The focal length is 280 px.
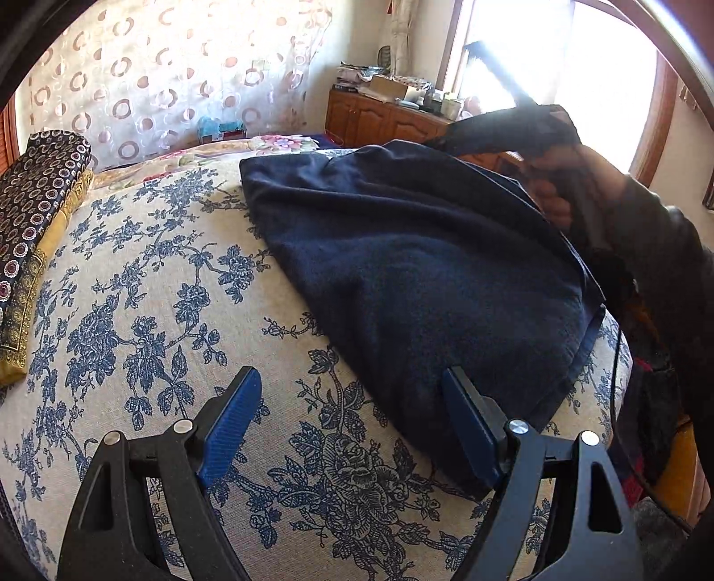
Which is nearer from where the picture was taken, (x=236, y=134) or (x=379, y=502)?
(x=379, y=502)

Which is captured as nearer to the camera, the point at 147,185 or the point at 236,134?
the point at 147,185

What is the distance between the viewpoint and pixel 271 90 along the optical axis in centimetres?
143.5

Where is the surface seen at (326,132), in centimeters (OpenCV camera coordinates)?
(-19.2, -133.1, 189.8)

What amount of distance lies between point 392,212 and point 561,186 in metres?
0.153

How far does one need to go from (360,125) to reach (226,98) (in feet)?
3.112

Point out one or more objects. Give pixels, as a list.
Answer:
- folded dark cushion (36,188)
- navy garment (424,268)

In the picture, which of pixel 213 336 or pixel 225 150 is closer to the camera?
pixel 213 336

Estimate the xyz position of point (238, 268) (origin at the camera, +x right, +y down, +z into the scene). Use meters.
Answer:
(-0.072, -0.021, 0.168)

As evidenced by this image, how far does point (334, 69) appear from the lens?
60.26 inches

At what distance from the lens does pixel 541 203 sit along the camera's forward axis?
19.1 centimetres

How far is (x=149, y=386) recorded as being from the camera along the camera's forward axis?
10.4 centimetres

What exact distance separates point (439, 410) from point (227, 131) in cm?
190.0

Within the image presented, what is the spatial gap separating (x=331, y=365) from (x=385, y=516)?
0.251ft

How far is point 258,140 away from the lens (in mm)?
1093

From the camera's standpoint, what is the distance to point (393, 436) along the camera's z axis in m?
0.113

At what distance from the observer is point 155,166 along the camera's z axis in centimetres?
81.4

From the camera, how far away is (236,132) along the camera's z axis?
55.32 inches
